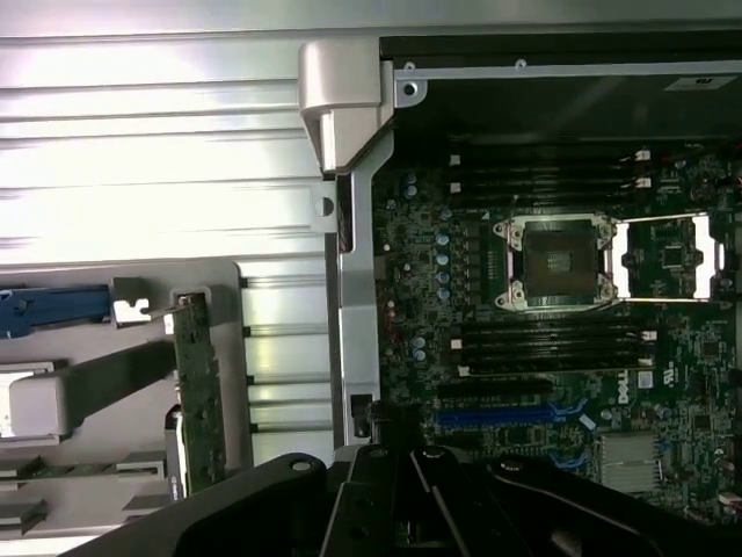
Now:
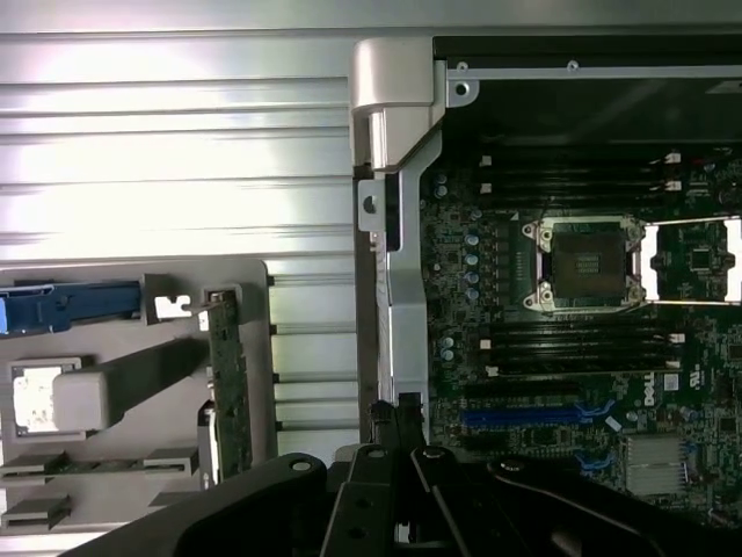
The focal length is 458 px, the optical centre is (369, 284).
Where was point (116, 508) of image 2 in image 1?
[92, 512]
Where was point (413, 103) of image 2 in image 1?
[360, 104]
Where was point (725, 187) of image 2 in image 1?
[696, 184]
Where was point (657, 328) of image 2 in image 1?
[630, 326]
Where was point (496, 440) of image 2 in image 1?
[470, 440]
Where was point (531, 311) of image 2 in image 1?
[503, 310]
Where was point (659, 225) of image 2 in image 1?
[629, 223]
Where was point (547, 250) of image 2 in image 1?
[518, 248]
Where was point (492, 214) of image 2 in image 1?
[463, 213]
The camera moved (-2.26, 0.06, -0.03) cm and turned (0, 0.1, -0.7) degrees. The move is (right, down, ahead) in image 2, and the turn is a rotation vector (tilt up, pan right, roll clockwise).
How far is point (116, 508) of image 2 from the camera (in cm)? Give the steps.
In image 1: (92, 512)
Lens distortion: small
Corrected for the turn = (92, 512) rotated by (0, -0.1, 0.7) degrees = (88, 509)
Shift in x = 88 − 116 = -28 px
Pixels from centre = 88 − 369 = -281 px
Depth = (focal length × move right − pixels from centre × move ahead) / shift = (458 × (-2.26) − (-281) × (-0.03)) / (-28) = (-1035.08 − 8.43) / (-28) = -1043.51 / (-28) = 37.3 cm
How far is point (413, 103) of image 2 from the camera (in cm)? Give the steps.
In image 1: (360, 104)
Lens distortion: small
Corrected for the turn = (360, 104) rotated by (0, -0.1, 0.7) degrees = (361, 104)
Shift in x = 361 − 413 = -52 px
Pixels from centre = 361 − 369 = -8 px
Depth = (focal length × move right − pixels from centre × move ahead) / shift = (458 × (-2.26) − (-8) × (-0.03)) / (-52) = (-1035.08 − 0.24) / (-52) = -1035.32 / (-52) = 19.9 cm
